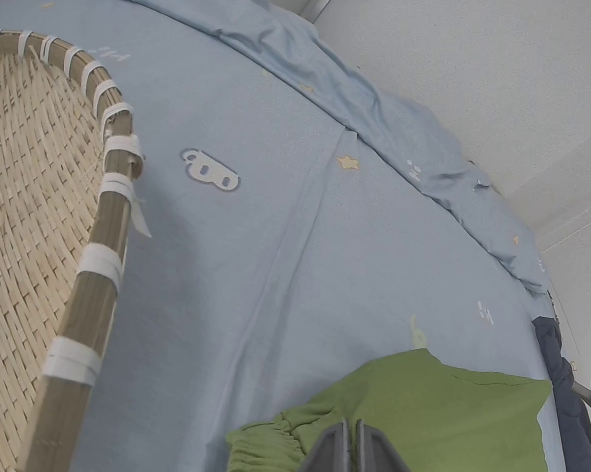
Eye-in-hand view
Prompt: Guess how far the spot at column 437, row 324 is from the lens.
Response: 23.4 centimetres

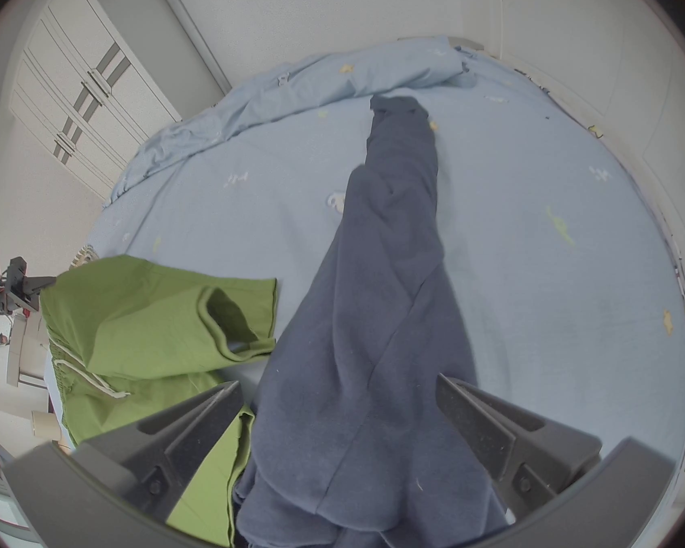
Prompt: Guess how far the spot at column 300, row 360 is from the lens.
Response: 10.8 centimetres

